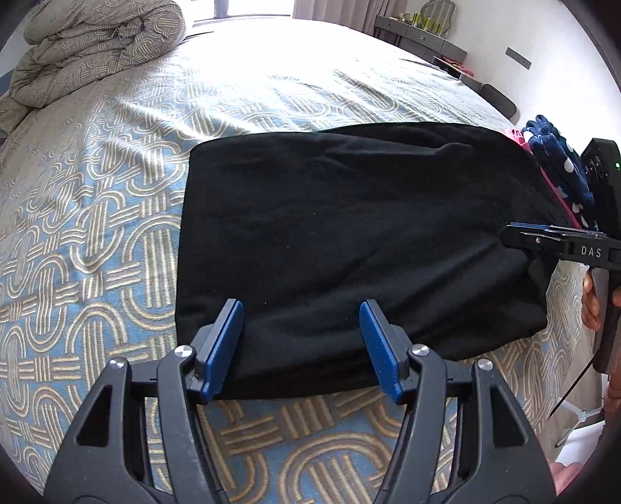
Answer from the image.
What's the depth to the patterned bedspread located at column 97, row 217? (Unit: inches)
Approximately 6.1 in.
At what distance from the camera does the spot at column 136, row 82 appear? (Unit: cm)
The depth is 31.3 cm.
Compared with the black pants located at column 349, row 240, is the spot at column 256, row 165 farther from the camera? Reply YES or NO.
YES.
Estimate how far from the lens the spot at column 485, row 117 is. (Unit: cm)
Approximately 40.5 cm.
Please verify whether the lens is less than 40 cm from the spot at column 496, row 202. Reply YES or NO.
YES.
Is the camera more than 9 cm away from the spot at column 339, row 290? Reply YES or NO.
YES.
